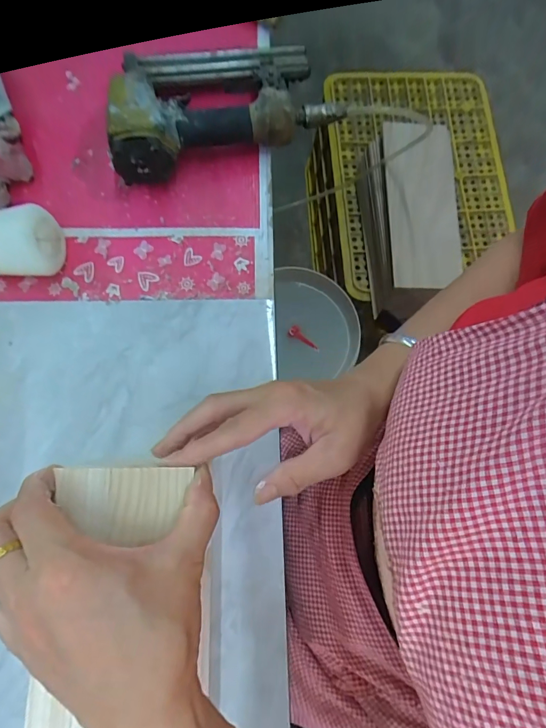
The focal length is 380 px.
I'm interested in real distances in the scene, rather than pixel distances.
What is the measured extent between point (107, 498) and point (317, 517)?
20.4 cm

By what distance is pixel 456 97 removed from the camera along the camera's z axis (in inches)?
35.84

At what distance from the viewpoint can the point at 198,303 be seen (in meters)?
0.390

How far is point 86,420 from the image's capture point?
1.189ft

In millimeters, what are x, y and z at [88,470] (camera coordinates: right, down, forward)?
(-115, 66, 238)

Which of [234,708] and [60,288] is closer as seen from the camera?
[234,708]

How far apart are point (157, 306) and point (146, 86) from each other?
8.92 inches

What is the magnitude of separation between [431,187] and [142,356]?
2.058 ft

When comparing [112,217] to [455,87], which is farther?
[455,87]

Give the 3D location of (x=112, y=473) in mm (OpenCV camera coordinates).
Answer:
(-100, 69, 240)

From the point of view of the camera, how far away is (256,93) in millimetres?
436

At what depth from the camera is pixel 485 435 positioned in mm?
175

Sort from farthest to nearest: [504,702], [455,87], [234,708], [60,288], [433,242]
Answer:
[455,87] → [433,242] → [60,288] → [234,708] → [504,702]

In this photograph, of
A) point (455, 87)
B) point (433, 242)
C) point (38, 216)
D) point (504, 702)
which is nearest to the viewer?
point (504, 702)

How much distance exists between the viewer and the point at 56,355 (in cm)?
37.1

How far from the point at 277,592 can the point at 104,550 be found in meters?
0.205

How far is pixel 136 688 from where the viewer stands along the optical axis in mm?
168

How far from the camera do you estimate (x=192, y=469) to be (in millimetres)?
242

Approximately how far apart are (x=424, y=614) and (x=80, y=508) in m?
0.200

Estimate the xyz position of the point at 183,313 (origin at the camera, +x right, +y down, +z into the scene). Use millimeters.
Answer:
(-90, -51, 385)

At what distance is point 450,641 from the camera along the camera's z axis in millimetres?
171

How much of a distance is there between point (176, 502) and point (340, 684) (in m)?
0.270

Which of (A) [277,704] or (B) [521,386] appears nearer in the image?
(B) [521,386]
